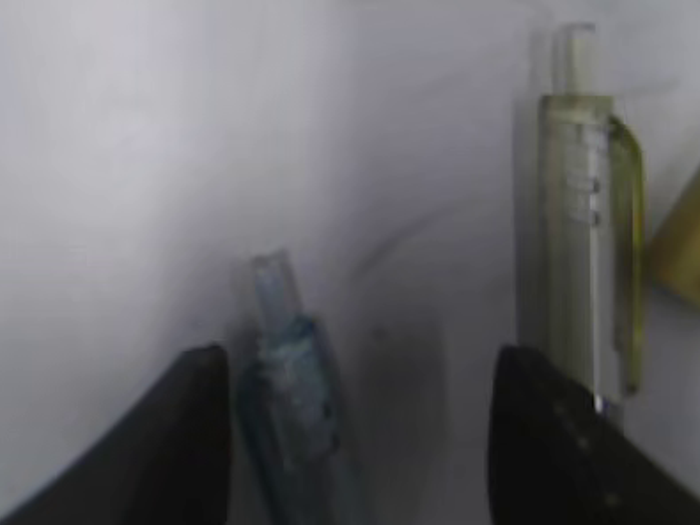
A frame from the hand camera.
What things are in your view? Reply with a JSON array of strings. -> ["blue-grey click pen", "yellowish click pen", "tan object at the right edge", "dark gripper fingers", "pale surface"]
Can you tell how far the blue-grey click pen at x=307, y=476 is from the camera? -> around 13.7 cm
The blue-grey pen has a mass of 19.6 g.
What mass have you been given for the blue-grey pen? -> The blue-grey pen's mass is 19.6 g.
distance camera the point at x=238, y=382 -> around 13.6 cm
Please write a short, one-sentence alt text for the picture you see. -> A blurry close-up of two click pens on a pale surface, seen past a gripper's dark fingers.
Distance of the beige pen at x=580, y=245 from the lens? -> around 13.3 cm
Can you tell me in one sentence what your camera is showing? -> Two click pens, one blue-grey and one yellowish, lie on a pale surface near my dark gripper fingers, with part of a tan object at the right edge.
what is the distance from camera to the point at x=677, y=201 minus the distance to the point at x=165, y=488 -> around 4.6 cm
